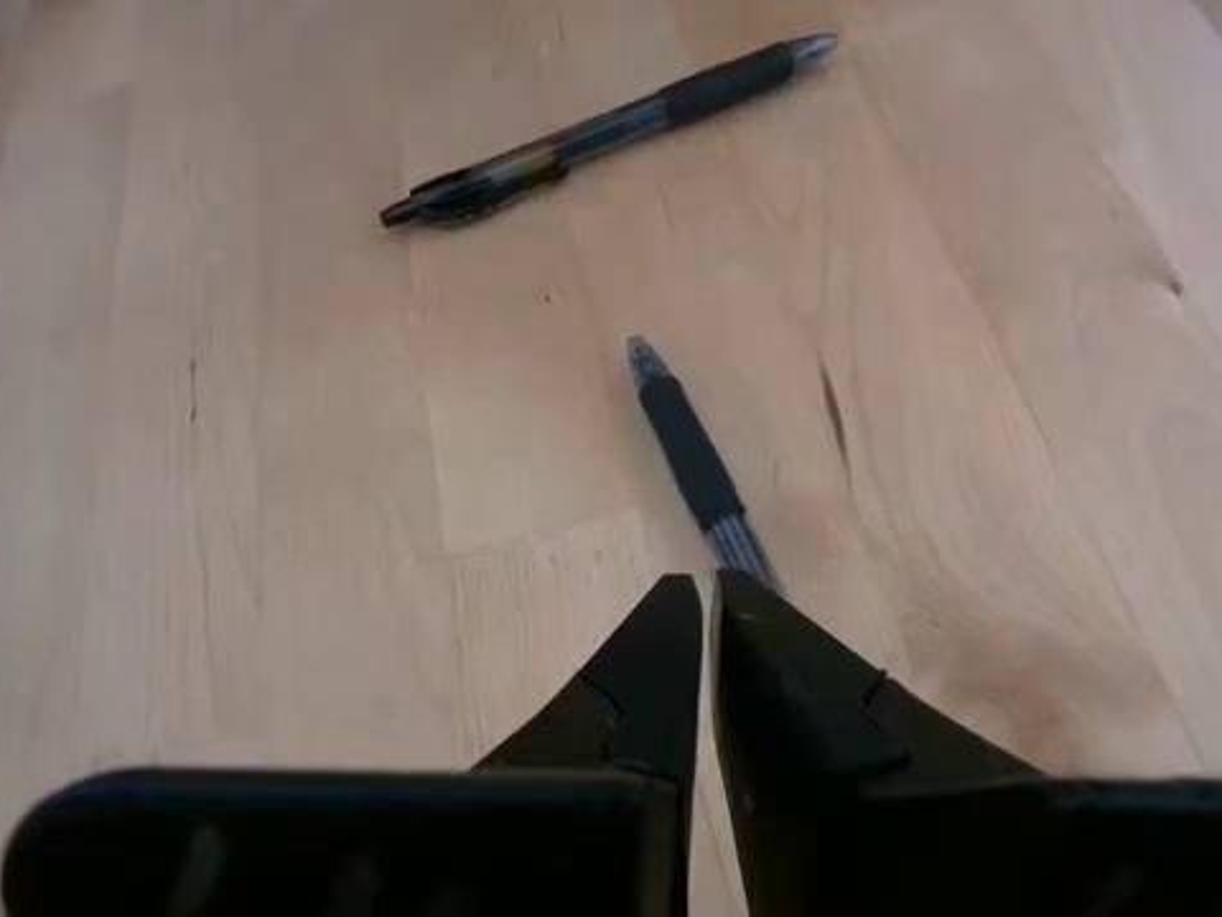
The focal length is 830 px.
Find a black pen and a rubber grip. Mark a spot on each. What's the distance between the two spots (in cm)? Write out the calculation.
Black pen: at (464, 194), depth ≈ 23.7 cm
Rubber grip: at (683, 441), depth ≈ 19.3 cm
Gap in the image plane ≈ 9.4 cm
Depth gap = 23.7 − 19.3 = 4.4 cm
Distance = √(gap in the image plane² + depth gap²) = √(9.4² + 4.4²) = 10.4 cm
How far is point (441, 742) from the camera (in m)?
0.177
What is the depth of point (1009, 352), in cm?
19.6
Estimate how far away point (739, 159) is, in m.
0.234
